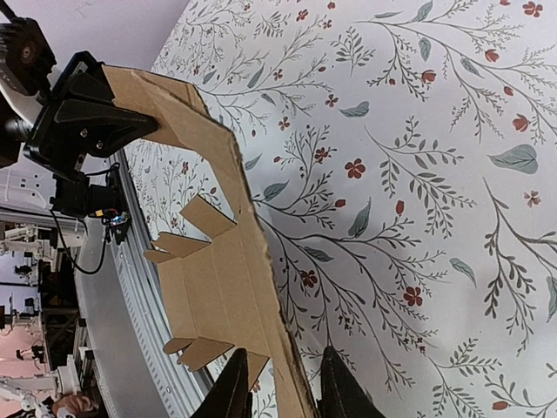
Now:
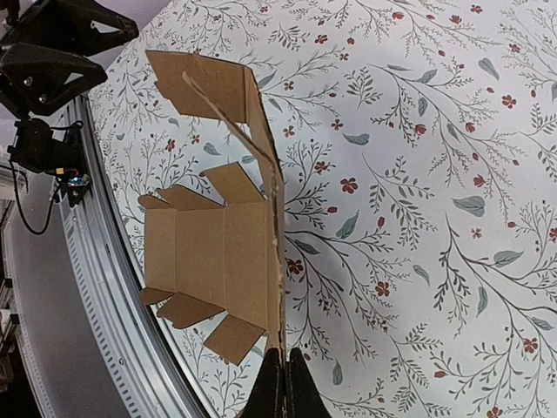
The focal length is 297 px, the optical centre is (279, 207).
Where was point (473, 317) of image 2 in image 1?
[543, 322]
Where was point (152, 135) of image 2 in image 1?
[170, 161]
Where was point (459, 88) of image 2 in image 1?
[465, 12]
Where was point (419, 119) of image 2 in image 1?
[424, 65]
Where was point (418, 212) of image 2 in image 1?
[445, 184]
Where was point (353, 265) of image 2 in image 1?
[373, 269]
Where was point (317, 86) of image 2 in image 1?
[305, 65]
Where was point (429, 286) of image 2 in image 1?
[475, 286]
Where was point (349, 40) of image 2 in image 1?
[329, 5]
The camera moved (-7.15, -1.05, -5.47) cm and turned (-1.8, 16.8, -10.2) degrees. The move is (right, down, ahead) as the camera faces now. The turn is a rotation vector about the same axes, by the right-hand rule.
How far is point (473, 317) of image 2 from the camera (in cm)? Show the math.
Same point in image 1: (543, 322)
Lens distortion: too large to triangulate
Estimated depth ≈ 21.6 cm
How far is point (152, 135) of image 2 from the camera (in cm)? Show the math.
Same point in image 1: (170, 161)
Lens distortion: too large to triangulate
Estimated depth ≈ 41.5 cm
